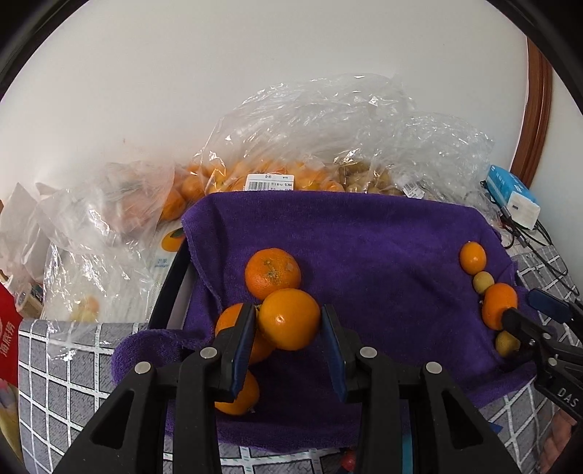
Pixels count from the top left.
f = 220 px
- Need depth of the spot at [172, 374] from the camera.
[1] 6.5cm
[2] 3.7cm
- 1
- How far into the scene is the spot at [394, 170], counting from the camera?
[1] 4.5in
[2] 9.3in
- 2
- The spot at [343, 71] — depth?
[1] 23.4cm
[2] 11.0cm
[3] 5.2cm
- 1
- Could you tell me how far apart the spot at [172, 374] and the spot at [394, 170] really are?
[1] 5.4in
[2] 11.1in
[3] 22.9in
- 2
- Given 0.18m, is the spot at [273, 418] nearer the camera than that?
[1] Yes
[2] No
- 1
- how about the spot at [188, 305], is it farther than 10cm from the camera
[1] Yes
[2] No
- 1
